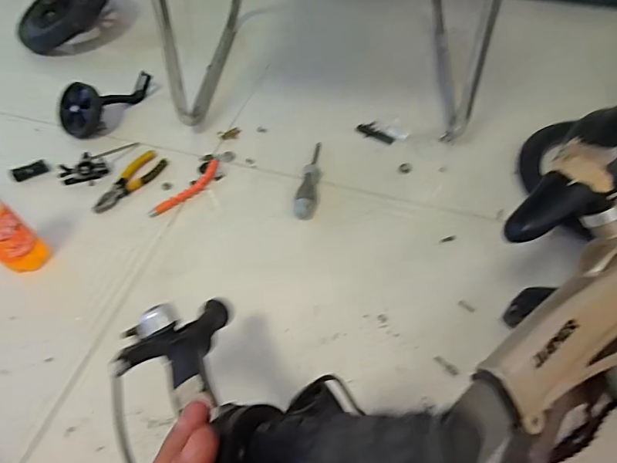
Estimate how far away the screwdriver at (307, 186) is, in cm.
78.5
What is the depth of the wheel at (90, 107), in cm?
89.2
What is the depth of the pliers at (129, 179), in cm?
79.7
